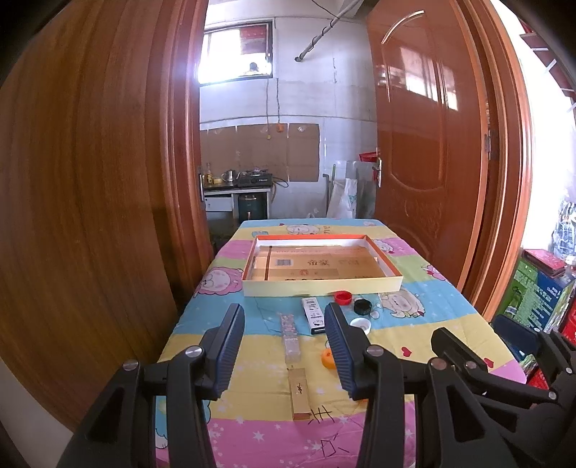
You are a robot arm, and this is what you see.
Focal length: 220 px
Camera-wise, the spot at pixel (206, 116) or the spot at pixel (393, 349), which is closer? Answer: the spot at pixel (393, 349)
Of the two, the spot at pixel (187, 297) and the spot at pixel (215, 167), which is closest to the camera? Answer: the spot at pixel (187, 297)
How big is the depth gap between the spot at pixel (237, 67) and the spot at pixel (189, 373)? A rough figure will do. Answer: about 6 feet
How far away from the viewer does the spot at pixel (224, 120) sit? A rough figure will do. Answer: about 7 feet
how far away is the spot at pixel (206, 116) from the spot at pixel (187, 297)
A rough figure will do. Answer: about 8 feet
Q: distance between the spot at pixel (393, 349) and the spot at pixel (224, 120)? A rough figure will do. Answer: about 8 feet
